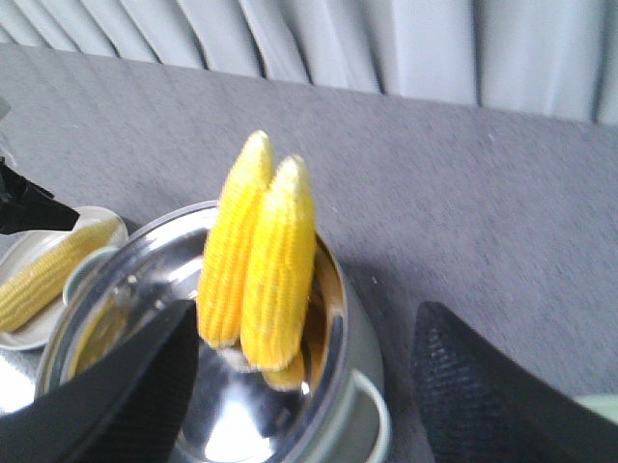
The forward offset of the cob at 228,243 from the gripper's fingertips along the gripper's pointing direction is 22.7 centimetres.
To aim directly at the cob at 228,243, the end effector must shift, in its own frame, down.
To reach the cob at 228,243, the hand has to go left.
